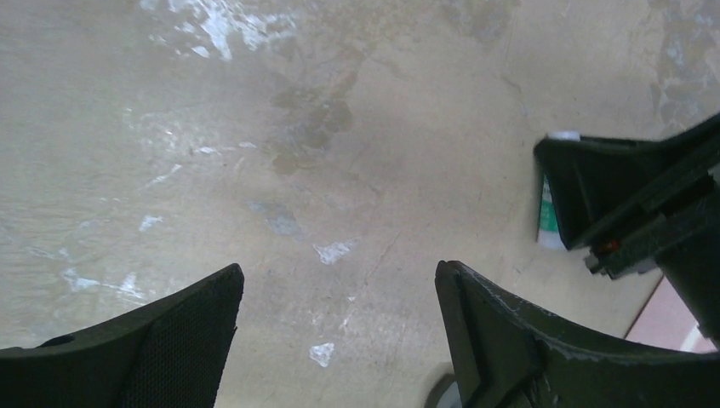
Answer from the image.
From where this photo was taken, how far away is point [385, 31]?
~22.1 centimeters.
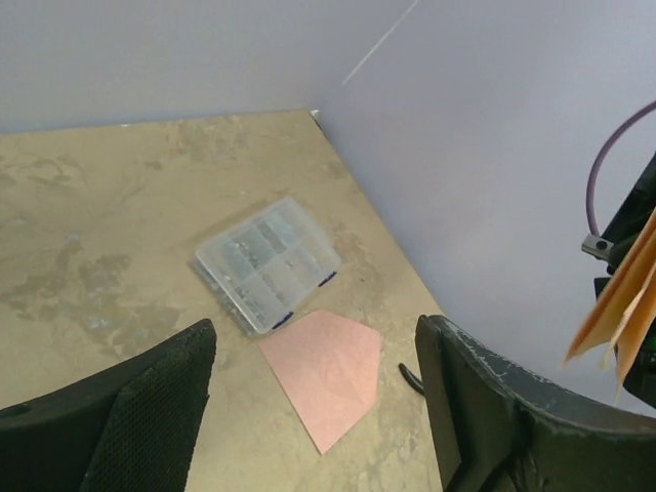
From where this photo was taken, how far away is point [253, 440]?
~50.8 centimeters.
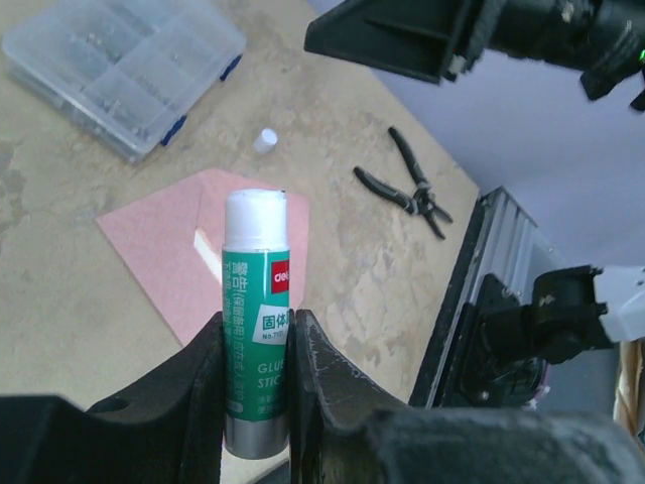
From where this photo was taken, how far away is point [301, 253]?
~45.6 centimeters.
